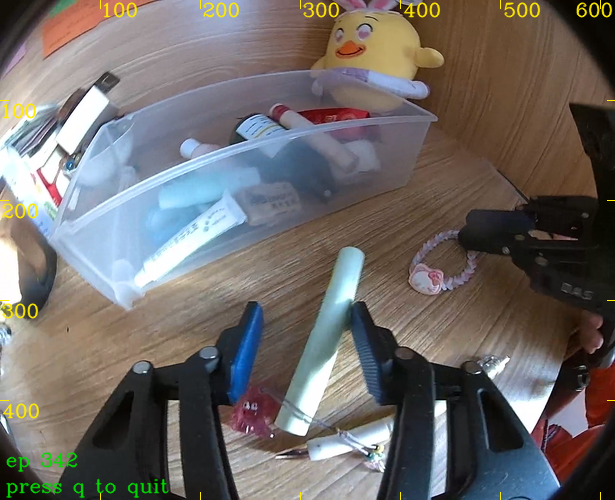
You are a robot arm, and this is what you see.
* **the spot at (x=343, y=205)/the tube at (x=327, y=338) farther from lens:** The spot at (x=343, y=205)
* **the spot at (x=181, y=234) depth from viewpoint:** 11.5 centimeters
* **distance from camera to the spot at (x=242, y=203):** 12.3 centimeters
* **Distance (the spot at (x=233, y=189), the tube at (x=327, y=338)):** 8.5 centimeters
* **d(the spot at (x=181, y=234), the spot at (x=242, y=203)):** 3.8 centimeters
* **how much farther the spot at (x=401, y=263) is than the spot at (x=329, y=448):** 7.4 centimeters
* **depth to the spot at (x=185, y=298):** 13.2 centimeters
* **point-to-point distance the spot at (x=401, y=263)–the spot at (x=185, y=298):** 14.2 centimeters
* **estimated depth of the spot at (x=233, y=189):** 11.2 centimeters
